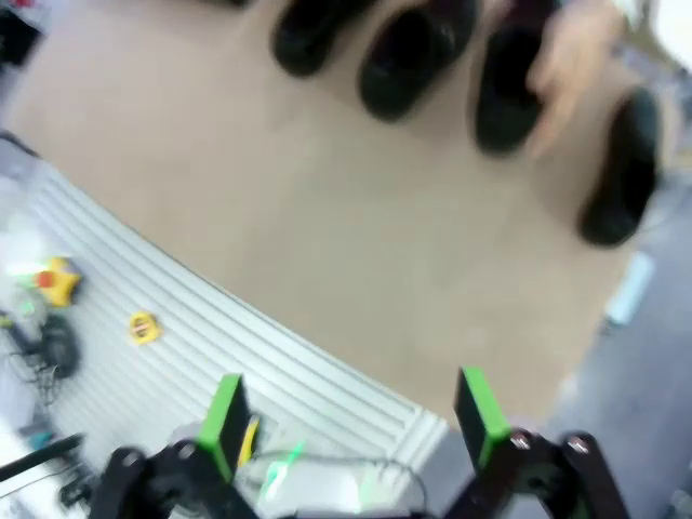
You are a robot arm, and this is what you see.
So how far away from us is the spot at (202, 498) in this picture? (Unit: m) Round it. 0.08
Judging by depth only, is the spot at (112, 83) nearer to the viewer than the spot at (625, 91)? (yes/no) No
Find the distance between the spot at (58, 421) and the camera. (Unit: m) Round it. 0.72
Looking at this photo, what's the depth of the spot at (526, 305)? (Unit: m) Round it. 0.46
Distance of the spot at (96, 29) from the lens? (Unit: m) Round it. 0.56
